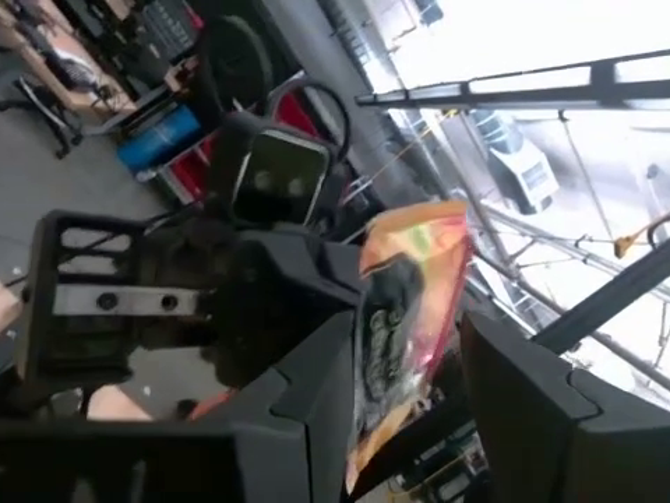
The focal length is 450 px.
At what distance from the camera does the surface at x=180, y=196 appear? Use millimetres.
4494 mm.
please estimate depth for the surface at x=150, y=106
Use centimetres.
419 cm.
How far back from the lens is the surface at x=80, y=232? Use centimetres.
16 cm.
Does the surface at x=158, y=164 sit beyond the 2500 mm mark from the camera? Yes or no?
Yes.
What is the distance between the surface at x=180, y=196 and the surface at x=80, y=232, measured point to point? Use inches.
180 in.
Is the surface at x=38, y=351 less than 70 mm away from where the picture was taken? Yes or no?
No.
